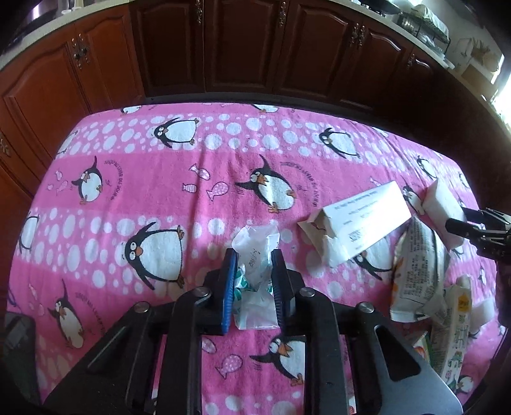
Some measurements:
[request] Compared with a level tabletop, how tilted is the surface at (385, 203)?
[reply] 5°
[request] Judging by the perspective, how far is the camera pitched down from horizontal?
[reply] 61°
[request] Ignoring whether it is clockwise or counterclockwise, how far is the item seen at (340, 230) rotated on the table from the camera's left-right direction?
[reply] 21°
